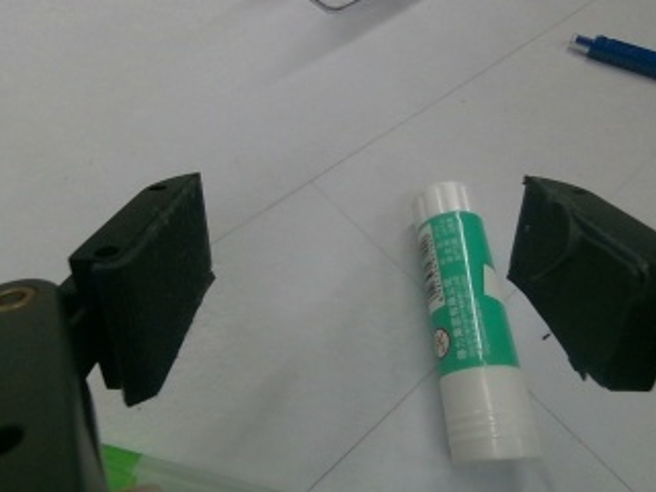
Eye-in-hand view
Query: Work out how far the glue stick @ [464, 329] is from point [234, 150].
A. 13.0cm B. 5.7cm C. 8.6cm
Result: A
Query: What's the range from the camera to point [183, 421]?
A. 57.6cm B. 14.5cm C. 28.9cm D. 7.2cm
Result: B
Query: what is distance of the glue stick @ [464, 329] to the camera
A. 7.8cm B. 13.9cm C. 4.4cm
Result: B
